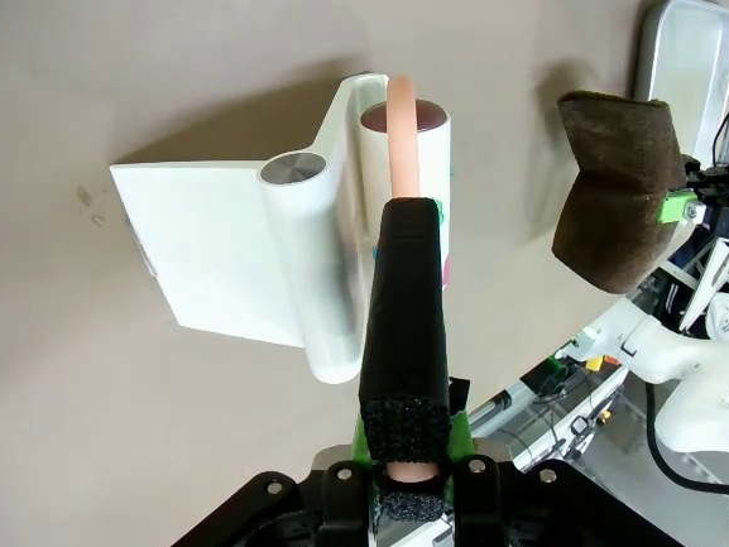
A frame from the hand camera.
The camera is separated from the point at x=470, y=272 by 379mm.
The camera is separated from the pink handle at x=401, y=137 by 174mm.
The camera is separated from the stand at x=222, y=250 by 196mm.
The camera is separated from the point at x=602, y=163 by 297mm.
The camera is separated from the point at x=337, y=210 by 161mm.
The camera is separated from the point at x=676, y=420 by 634mm.
